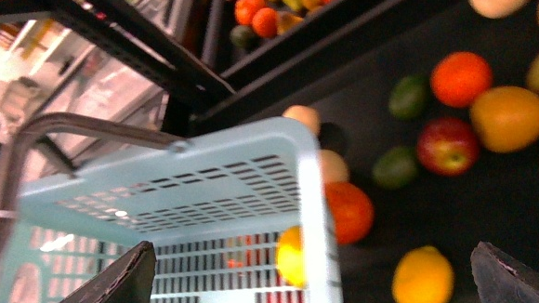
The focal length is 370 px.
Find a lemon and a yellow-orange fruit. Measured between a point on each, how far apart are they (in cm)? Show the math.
Lemon: at (292, 256), depth ≈ 44.6 cm
Yellow-orange fruit: at (424, 281), depth ≈ 45.0 cm
Offset in the image plane ≈ 16.5 cm
Depth offset = 45.0 - 44.6 = 0.4 cm
Distance = √(offset in the image plane² + depth offset²) = √(16.5² + 0.4²) = 16.5 cm
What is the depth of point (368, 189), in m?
0.619
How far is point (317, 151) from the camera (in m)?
0.288
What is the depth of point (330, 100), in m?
0.776
